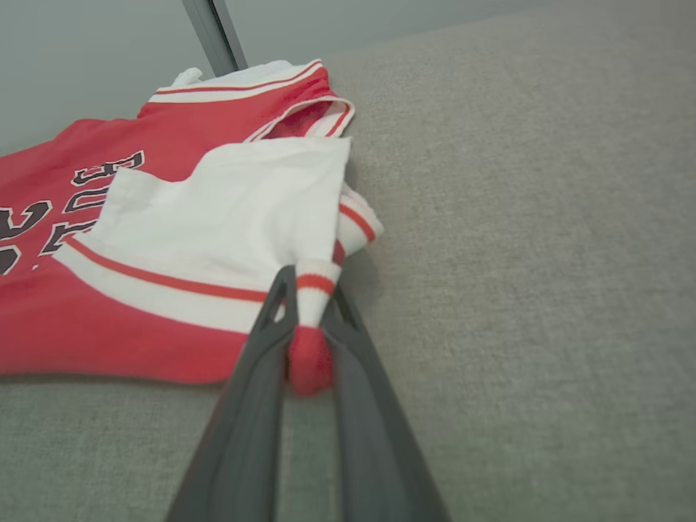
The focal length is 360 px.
| viewer distance to the point at [402, 262] (inches) | 5.8 |
| estimated 3D distance, the point at [402, 262] to the point at [77, 446] (inches) | 5.7 |
| depth at the point at [77, 446] (inches) | 4.8 |
| camera-to-point at [279, 35] distance (inches) | 22.1 |
| distance from camera to the point at [158, 260] (inches) | 5.4 |
| Distance (the point at [555, 319], the point at [683, 51]) (inches) | 8.5 |
